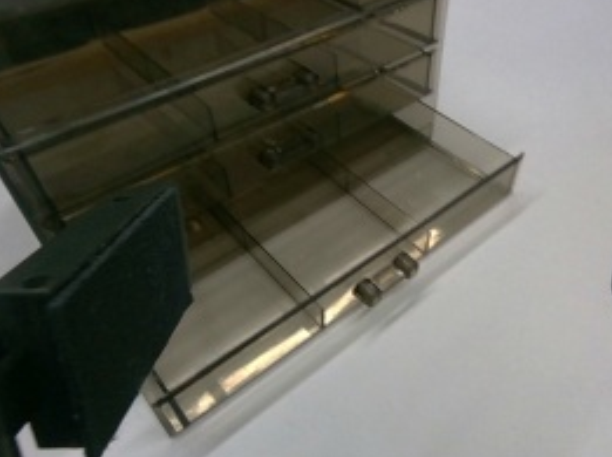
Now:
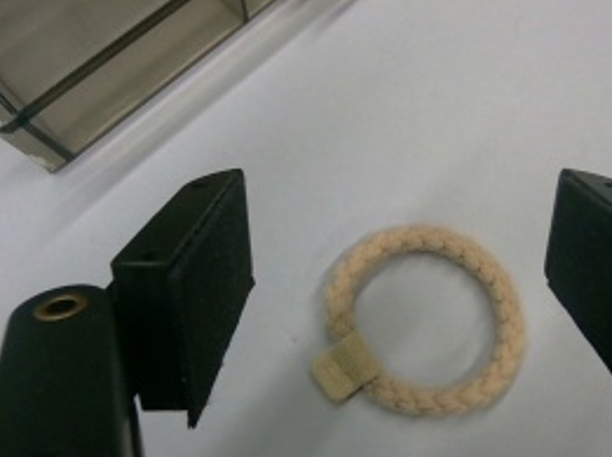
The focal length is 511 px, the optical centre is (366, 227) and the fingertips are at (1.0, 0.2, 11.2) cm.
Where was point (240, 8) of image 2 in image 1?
[320, 321]
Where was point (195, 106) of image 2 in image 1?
[280, 389]
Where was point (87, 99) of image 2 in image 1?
[211, 383]
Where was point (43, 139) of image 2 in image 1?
[177, 411]
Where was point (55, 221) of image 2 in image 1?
out of view
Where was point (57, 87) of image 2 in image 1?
[193, 378]
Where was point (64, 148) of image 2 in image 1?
[185, 418]
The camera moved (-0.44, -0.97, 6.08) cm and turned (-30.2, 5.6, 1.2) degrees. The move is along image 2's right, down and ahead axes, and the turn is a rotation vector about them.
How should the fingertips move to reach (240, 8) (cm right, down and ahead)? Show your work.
Match in image 1: (320, 321)
Lens distortion: small
With the camera's turn undone = (320, 321) rotated by (30.2, -5.6, -1.2) degrees = (264, 44)
Parallax in y = 44 - 8 = 36 px
Pixels from centre = 44 - 227 = -183 px
Depth = (focal length * move down - pixels from centre * move ahead) / parallax = (511 * (-0.97) - (-183) * 6.08) / 36 = (-495.67 - (-1112.64)) / 36 = 616.97 / 36 = 17.1 cm
Right of the camera = (x - centre x) * depth / focal length = (240 - 366) * 17.1 / 511 = -4.2 cm
Down from the camera = (y - centre y) * depth / focal length = (8 - 227) * 17.1 / 511 = -7.3 cm
From the fingertips = (right, down, depth) - fingertips = (-4.2, -7.3, 17.1) - (1.0, 0.2, 11.2) = (-5.2, -7.5, 5.9) cm
Between the fingers? no
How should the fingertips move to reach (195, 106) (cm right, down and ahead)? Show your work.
Match in image 1: (280, 389)
Lens distortion: small
With the camera's turn undone = (280, 389) rotated by (30.2, -5.6, -1.2) degrees = (230, 115)
Parallax in x = 230 - 195 = 35 px
Pixels from centre = 230 - 366 = -136 px
Depth = (focal length * move right - pixels from centre * move ahead) / parallax = (511 * (-0.44) - (-136) * 6.08) / 35 = (-224.84 - (-826.88)) / 35 = 602.04 / 35 = 17.2 cm
Right of the camera = (x - centre x) * depth / focal length = (195 - 366) * 17.2 / 511 = -5.8 cm
Down from the camera = (y - centre y) * depth / focal length = (106 - 227) * 17.2 / 511 = -4.1 cm
From the fingertips = (right, down, depth) - fingertips = (-5.8, -4.1, 17.2) - (1.0, 0.2, 11.2) = (-6.8, -4.3, 6.0) cm
Between the fingers? no
